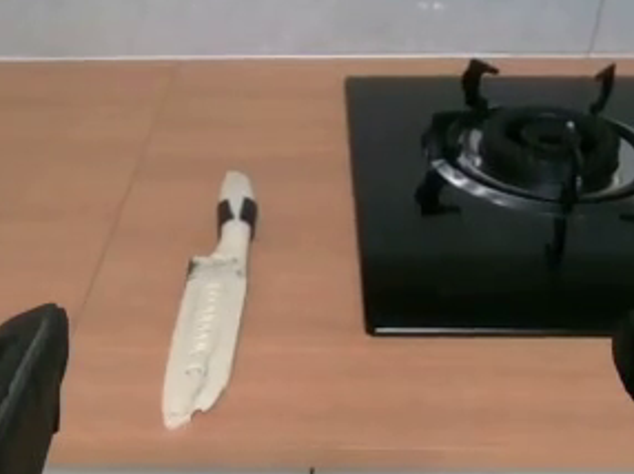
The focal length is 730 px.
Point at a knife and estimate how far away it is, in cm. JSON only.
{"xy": [216, 289], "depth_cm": 45.8}
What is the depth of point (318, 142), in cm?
60.6
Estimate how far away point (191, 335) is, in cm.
42.9
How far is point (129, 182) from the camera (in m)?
0.569
